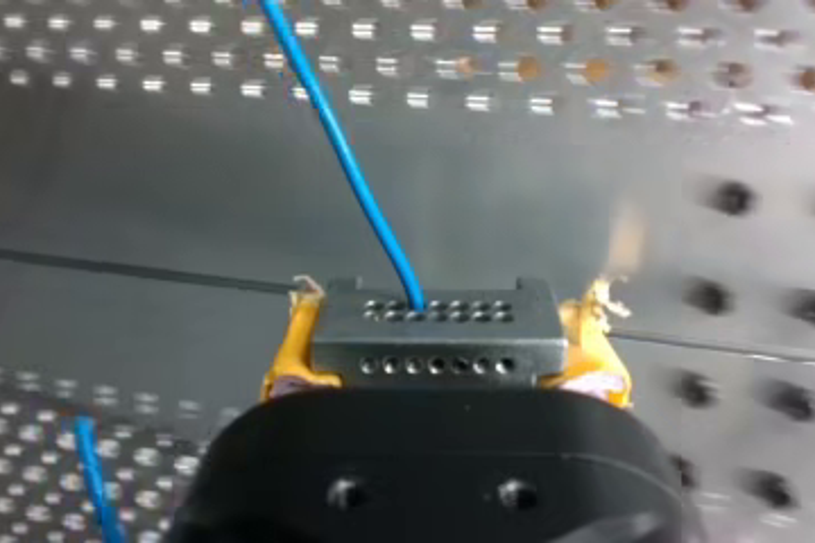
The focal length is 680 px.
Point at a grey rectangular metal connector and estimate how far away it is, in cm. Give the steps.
Location: (485, 335)
Endpoints: (315, 332), (560, 332)
Span in pixels = 560 - 315 = 245 px
Real span ~ 4.2 cm
Distance from the camera = focal length * real span / span in pixels = 680 * 4.2 / 245 = 11.7 cm
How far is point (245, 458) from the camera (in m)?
0.078
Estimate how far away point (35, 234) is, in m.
0.275
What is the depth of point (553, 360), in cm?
11.4
